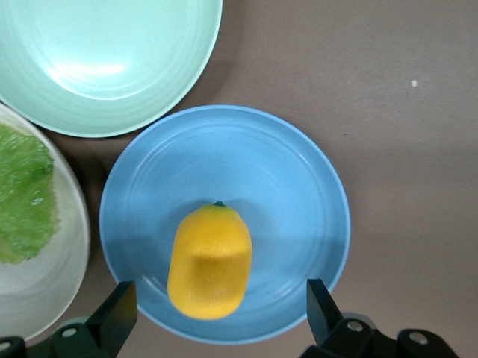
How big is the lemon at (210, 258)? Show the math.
True size ~ 8.2 cm
Edge pixels: (202, 319), (219, 201)
Size in pixels = sqrt((219 - 202)**2 + (319 - 201)**2) = 119 px
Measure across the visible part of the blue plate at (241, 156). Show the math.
True size ~ 19.2 cm
Edge pixels: (142, 312), (305, 135)
Size in pixels = sqrt((305 - 142)**2 + (312 - 135)**2) = 241 px
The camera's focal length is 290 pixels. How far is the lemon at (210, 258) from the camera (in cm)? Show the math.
Distance = focal length * true size / size in pixels = 290 * 8.2 / 119 = 20.0 cm
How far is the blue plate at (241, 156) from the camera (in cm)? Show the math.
Distance = focal length * true size / size in pixels = 290 * 19.2 / 241 = 23.1 cm
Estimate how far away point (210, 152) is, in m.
0.228
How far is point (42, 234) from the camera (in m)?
0.244
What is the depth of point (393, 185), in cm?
23.7
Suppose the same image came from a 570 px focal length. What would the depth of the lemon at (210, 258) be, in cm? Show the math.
Distance = focal length * true size / size in pixels = 570 * 8.2 / 119 = 39.3 cm
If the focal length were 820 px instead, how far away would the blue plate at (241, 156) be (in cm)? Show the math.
Distance = focal length * true size / size in pixels = 820 * 19.2 / 241 = 65.3 cm
